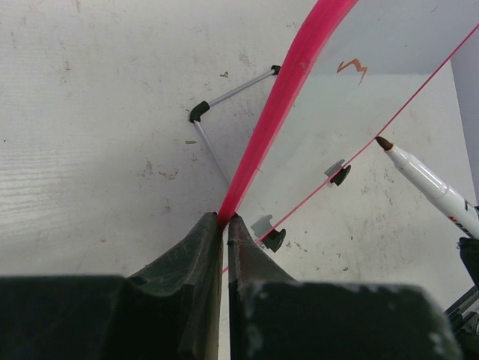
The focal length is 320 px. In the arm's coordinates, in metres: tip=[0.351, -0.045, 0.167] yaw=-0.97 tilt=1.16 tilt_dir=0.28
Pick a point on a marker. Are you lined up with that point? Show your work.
Marker: pixel (452, 204)
Spot straight below the gripper: (121, 229)
Gap right in the image ≈ 0.065 m
Gap up in the image ≈ 0.006 m
Image right, in the arm's axes = (cos(yaw), sin(yaw)) = (cos(-0.97), sin(-0.97)) = (0.565, -0.825)
Image up, in the arm's axes = (-sin(yaw), cos(yaw)) = (0.825, 0.565)
Move = gap right * image right + gap up * image up = 0.065 * (0.565, -0.825) + 0.006 * (0.825, 0.565) = (0.042, -0.050) m
New position = tip + move = (0.351, -0.045) + (0.042, -0.050) = (0.393, -0.095) m
Distance to move = sqrt(0.042^2 + (-0.050)^2) = 0.065 m
Lined up (within 0.02 m)? 0.065 >= 0.02, so no
